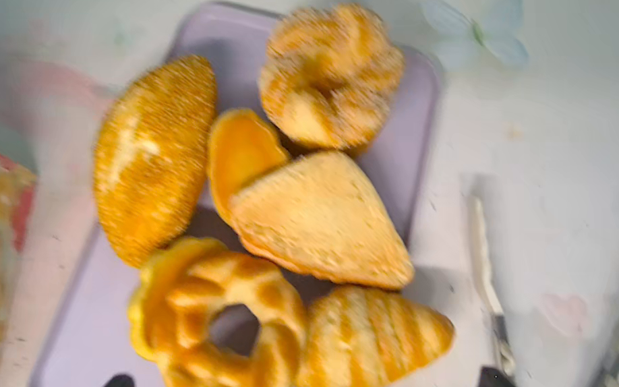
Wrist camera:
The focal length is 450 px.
real distance the point at x=576, y=154 to the point at x=3, y=182: 50.5 centimeters
farther target (the point at x=100, y=35, the point at x=222, y=254): the point at x=100, y=35
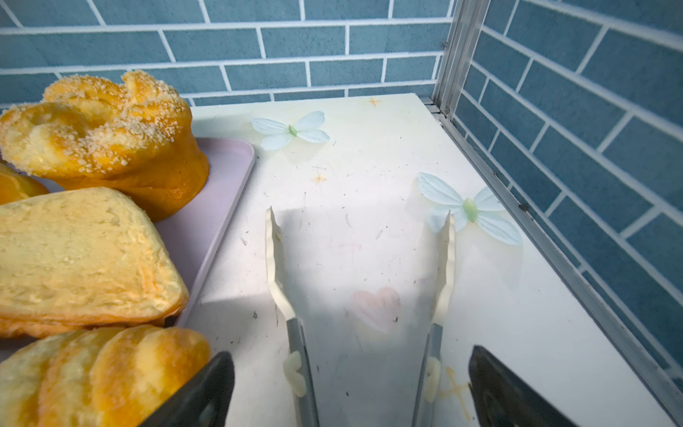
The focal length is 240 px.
real distance the point at x=435, y=185 to the point at x=624, y=375: 19.1 centimeters
farther target (the point at x=400, y=274, the point at x=435, y=185): the point at x=435, y=185
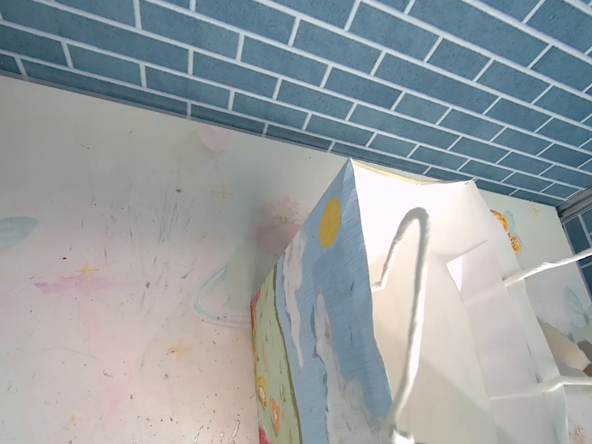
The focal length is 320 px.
real distance the point at x=205, y=313 to the point at x=47, y=437: 18.5 centimeters
farther target (the point at x=105, y=98, the point at x=581, y=178): the point at x=581, y=178
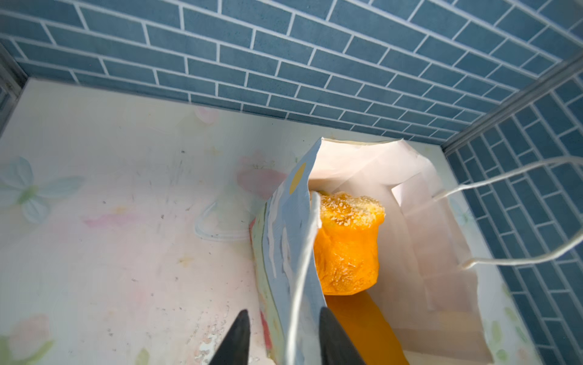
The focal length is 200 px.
real distance the point at x=487, y=211 to the point at x=260, y=75: 80.4 centimeters
farther target (the point at x=336, y=211, the point at x=329, y=98): the point at x=329, y=98
